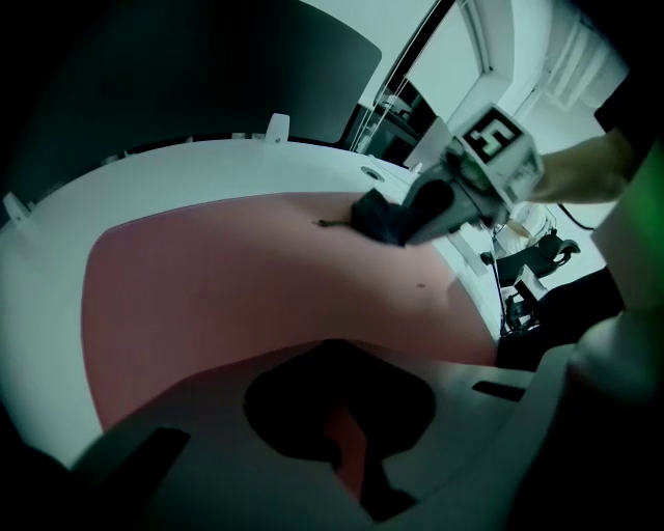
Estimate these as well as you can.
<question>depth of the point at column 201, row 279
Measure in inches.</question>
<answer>3.6 in</answer>
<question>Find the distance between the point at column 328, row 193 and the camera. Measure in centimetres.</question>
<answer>21.0 cm</answer>
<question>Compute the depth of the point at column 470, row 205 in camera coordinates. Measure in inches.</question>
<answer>5.3 in</answer>
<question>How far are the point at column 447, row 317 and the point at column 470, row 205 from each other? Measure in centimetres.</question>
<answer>14.0 cm</answer>
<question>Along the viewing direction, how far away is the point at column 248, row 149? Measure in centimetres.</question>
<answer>19.8 cm</answer>
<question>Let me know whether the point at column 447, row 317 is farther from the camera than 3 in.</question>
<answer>yes</answer>
